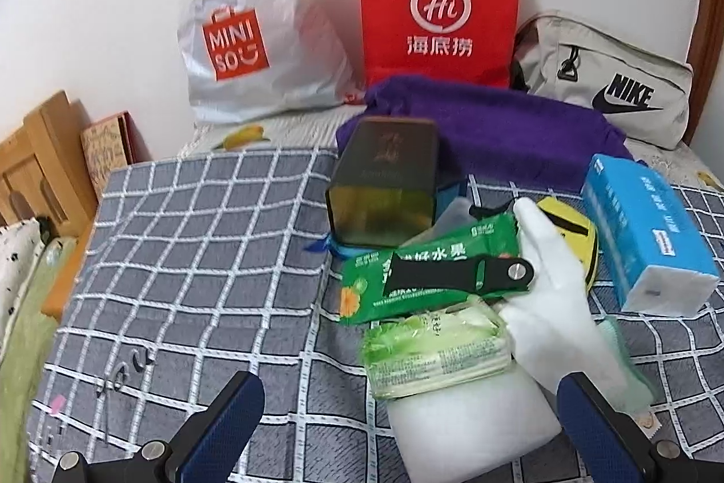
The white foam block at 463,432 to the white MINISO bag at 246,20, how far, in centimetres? 48.0 centimetres
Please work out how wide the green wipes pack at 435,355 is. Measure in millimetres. 41 millimetres
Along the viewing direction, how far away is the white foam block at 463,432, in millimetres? 159 millimetres
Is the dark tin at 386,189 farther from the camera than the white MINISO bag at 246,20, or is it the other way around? The white MINISO bag
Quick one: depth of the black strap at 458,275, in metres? 0.217 metres
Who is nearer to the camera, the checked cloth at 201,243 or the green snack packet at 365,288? The green snack packet
